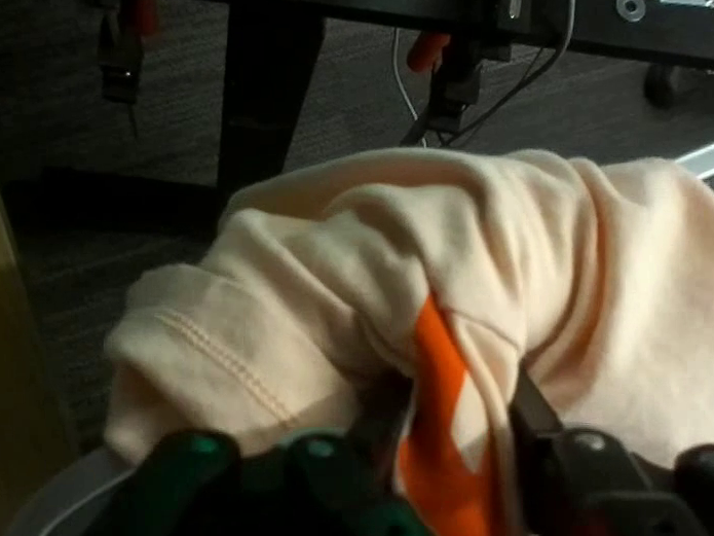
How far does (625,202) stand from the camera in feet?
0.52

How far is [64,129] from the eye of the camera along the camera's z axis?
4.060ft

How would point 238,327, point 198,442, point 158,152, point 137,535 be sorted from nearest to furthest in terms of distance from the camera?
point 137,535
point 198,442
point 238,327
point 158,152

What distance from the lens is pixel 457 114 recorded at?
0.53 metres

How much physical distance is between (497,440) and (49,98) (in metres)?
1.27

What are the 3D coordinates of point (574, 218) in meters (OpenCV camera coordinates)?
(0.043, -0.010, 0.154)

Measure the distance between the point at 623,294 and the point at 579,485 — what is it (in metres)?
0.05

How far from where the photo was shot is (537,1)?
0.47 m

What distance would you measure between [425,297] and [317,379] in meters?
0.03

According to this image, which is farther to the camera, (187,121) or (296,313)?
(187,121)

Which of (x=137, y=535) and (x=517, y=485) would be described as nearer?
(x=137, y=535)

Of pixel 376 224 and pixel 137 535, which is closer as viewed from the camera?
pixel 137 535

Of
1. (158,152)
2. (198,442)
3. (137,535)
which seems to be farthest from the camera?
(158,152)

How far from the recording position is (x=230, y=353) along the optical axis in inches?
5.42

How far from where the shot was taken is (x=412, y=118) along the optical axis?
1352mm

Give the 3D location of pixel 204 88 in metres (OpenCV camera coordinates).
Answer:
(-0.263, -0.307, 1.303)

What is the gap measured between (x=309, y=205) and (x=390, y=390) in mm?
44

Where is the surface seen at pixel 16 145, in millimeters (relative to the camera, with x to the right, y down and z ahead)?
(-558, -200, 1216)

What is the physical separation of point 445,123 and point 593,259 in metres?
0.40

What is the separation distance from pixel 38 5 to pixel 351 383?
4.379 feet

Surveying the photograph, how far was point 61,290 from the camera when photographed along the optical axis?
120.2 cm

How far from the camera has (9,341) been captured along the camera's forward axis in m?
0.48

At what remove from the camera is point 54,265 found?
120.9 centimetres
